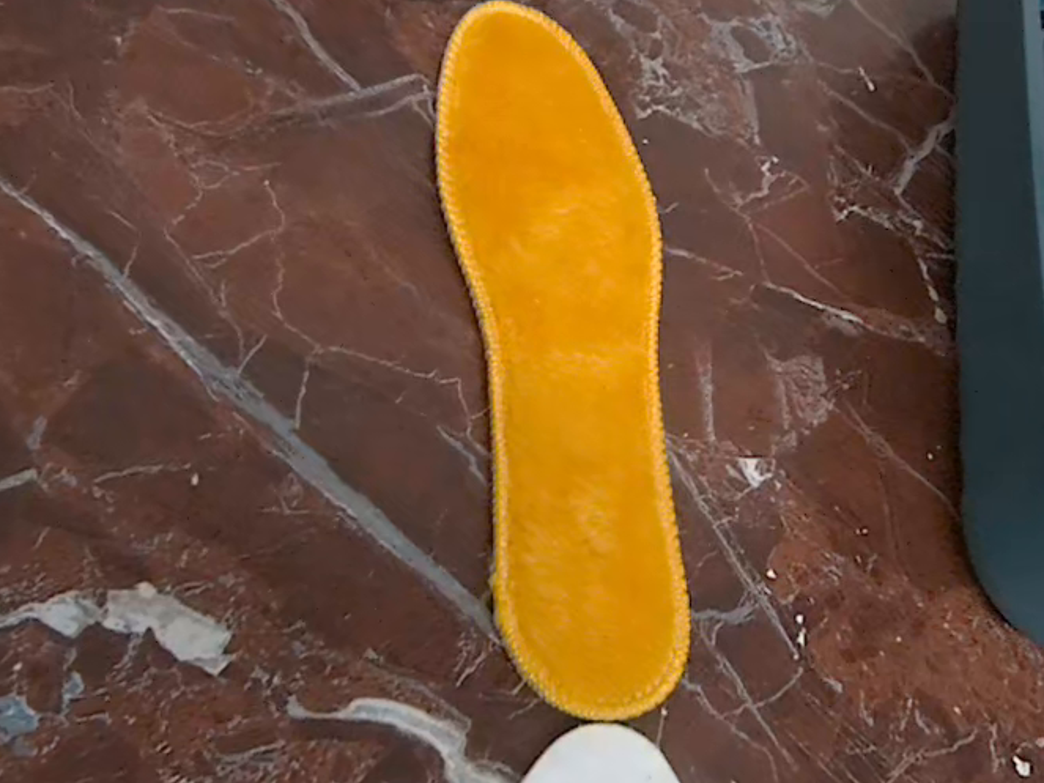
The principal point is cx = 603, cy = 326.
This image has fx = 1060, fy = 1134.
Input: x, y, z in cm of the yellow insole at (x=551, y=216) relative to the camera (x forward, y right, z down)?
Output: (35.7, -1.7, -3.6)
